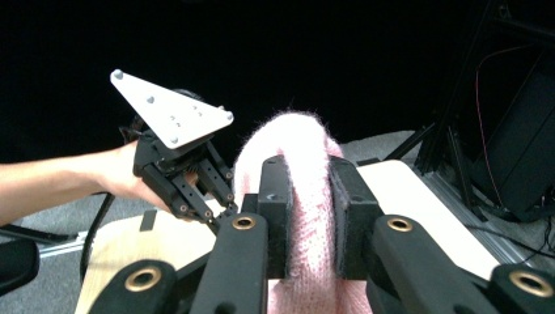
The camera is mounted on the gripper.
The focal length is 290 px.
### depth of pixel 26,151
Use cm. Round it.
Approximately 99 cm.

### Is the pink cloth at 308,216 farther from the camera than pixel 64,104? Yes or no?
No.

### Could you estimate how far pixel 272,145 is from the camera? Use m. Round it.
Approximately 0.11 m.

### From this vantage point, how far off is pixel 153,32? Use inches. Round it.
Approximately 34 in.

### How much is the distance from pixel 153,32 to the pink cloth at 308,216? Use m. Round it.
Approximately 0.95 m.

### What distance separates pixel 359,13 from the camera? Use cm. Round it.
Approximately 99 cm.

